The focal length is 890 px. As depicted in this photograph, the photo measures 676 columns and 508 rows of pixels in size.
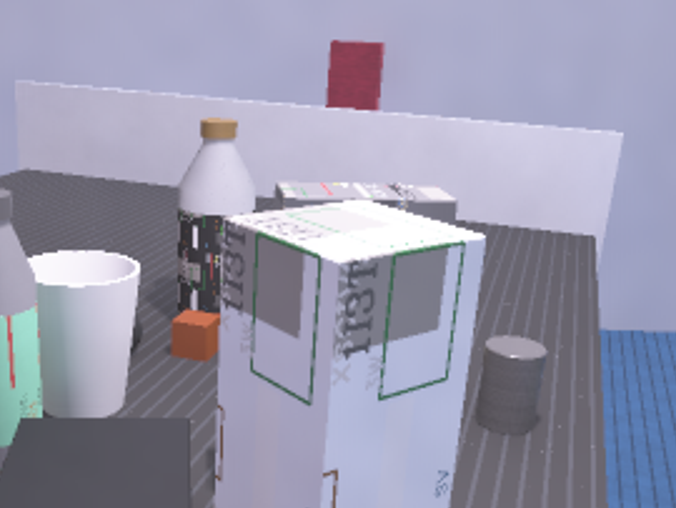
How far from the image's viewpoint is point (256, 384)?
33.6 cm

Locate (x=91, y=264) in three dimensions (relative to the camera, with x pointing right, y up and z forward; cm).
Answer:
(-17.6, -0.8, 62.6)

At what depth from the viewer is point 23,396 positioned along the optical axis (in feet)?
1.694

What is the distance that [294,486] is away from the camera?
0.326 m

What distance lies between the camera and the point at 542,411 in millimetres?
662

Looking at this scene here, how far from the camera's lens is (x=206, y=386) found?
2.157ft

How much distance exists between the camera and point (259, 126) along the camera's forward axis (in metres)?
1.288

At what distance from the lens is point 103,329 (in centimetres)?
57.0

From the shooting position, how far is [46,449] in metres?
0.437

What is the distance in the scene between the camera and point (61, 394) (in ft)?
1.903
